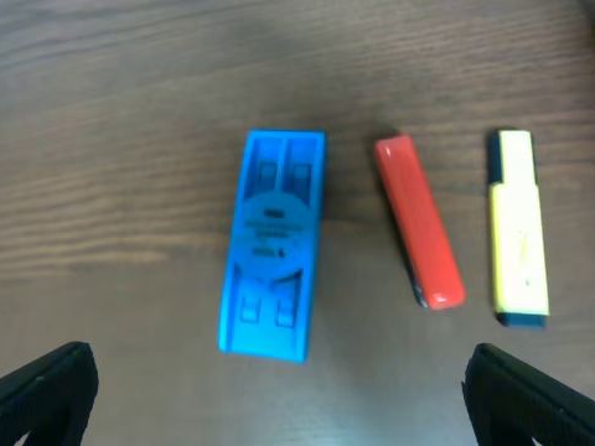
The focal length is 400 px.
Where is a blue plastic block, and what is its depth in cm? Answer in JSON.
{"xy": [274, 242], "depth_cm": 23.9}
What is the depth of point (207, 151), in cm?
29.6
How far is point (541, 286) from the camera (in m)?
0.219
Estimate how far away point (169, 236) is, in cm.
28.4
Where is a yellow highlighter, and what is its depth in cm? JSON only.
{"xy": [518, 229], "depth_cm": 22.8}
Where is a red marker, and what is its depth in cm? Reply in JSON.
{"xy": [420, 222], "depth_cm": 21.8}
